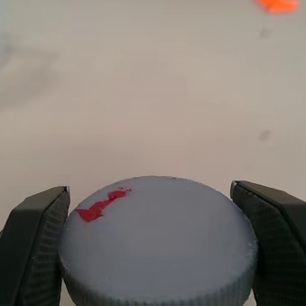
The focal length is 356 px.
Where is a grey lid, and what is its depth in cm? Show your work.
Pixel: (155, 248)
Edges: (59, 256), (255, 256)
Size in the image = 255 − 59 = 196 px
Actual size ≈ 4.3 cm
Distance from the camera = focal length × actual size / size in the image = 356 × 4.3 / 196 = 7.8 cm
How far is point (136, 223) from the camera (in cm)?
8.5
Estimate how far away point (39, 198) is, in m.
0.087
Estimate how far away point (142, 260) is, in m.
0.074
